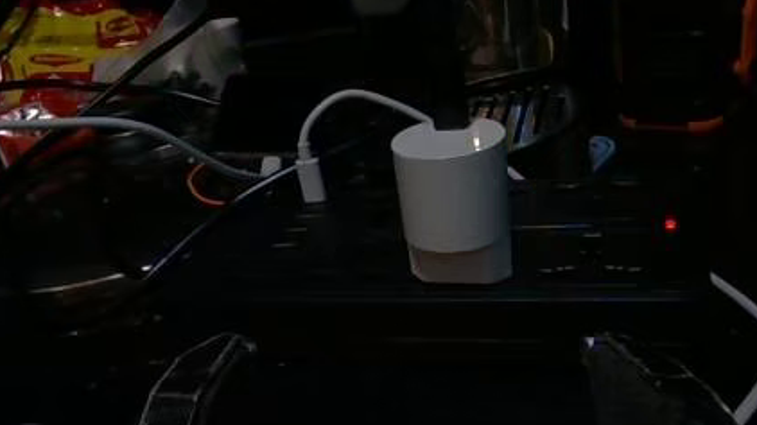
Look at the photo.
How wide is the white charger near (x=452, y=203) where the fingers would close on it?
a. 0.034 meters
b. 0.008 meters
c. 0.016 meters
a.
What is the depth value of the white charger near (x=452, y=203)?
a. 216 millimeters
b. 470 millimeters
a.
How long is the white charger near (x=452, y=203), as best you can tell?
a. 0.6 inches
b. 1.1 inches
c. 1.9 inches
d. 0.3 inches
c.
